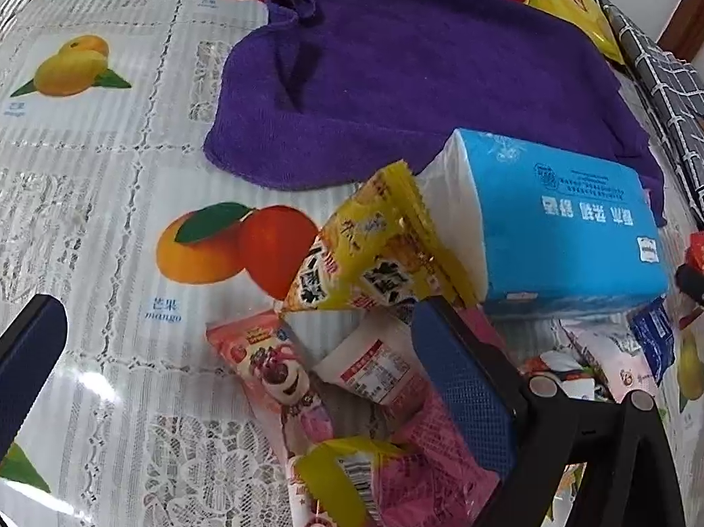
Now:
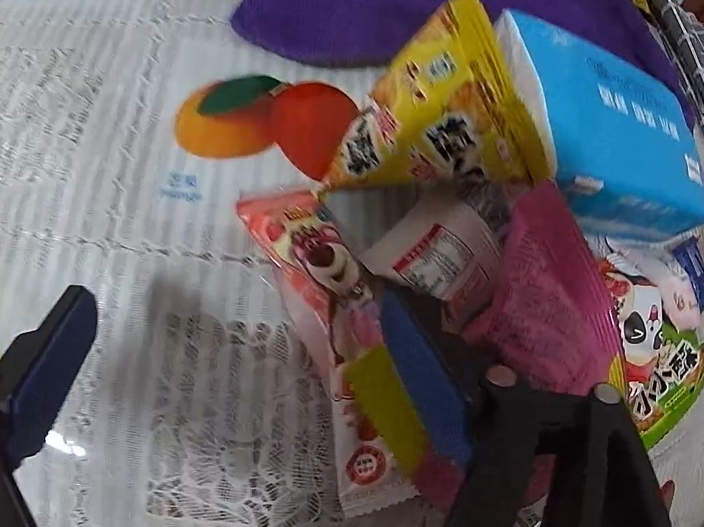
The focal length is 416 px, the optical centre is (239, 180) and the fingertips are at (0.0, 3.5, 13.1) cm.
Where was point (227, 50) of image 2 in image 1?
[201, 178]
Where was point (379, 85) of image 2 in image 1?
[326, 229]
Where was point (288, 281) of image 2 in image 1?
[250, 392]
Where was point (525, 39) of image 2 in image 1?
[471, 160]
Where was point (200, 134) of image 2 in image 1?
[178, 262]
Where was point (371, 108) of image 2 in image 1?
[319, 248]
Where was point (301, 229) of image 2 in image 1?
[260, 351]
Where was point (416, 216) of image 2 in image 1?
[362, 333]
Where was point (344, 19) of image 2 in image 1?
[303, 150]
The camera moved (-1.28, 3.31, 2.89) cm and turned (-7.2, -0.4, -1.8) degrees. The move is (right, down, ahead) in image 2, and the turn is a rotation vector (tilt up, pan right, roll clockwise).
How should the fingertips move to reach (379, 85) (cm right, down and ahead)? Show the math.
In image 1: (326, 229)
Lens distortion: too large to triangulate
Depth by eye ≈ 13.6 cm
Right of the camera ≈ 4.8 cm
Down from the camera ≈ -3.3 cm
From the fingertips = (right, down, depth) − fingertips = (4.8, -3.3, 13.6) − (0.0, 3.5, 13.1) = (4.8, -6.8, 0.5) cm
Between the fingers? no
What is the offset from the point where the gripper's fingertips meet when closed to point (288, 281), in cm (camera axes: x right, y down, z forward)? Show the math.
In image 1: (250, 392)
Lens distortion: too large to triangulate
Depth by eye ≈ 13.7 cm
Right of the camera = (x − centre x) × depth / focal length = (288 − 239) × 13.7 / 416 = 1.6 cm
Down from the camera = (y − centre y) × depth / focal length = (281 − 180) × 13.7 / 416 = 3.3 cm
From the fingertips = (right, down, depth) − fingertips = (1.6, 3.3, 13.7) − (0.0, 3.5, 13.1) = (1.6, -0.2, 0.6) cm
Between the fingers? maybe
